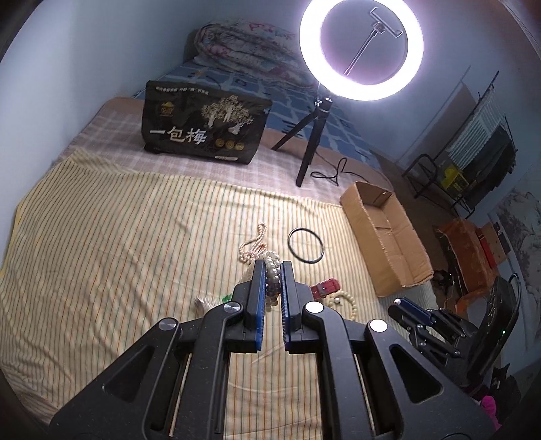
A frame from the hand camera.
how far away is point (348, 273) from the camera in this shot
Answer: 35.4 cm
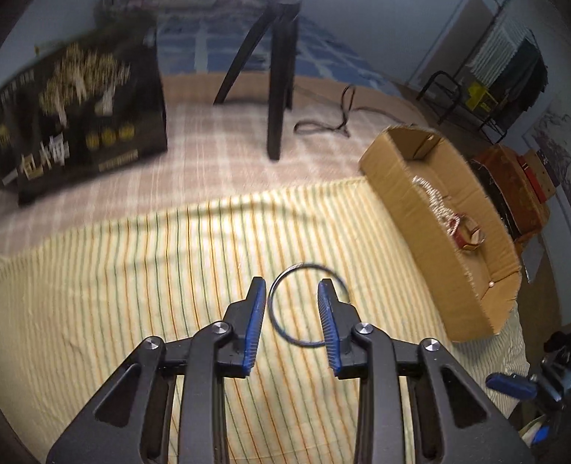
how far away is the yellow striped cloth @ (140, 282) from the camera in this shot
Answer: 15.0 cm
